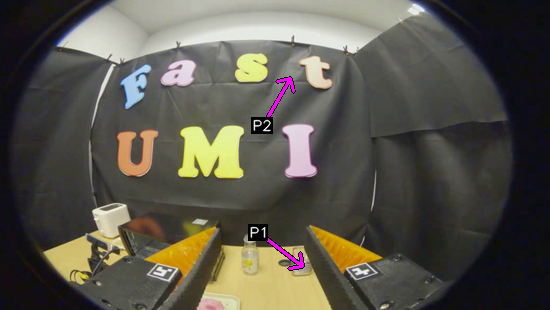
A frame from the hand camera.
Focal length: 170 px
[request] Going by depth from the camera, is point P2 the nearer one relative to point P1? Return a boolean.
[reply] false
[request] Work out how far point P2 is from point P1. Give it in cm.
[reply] 104.4
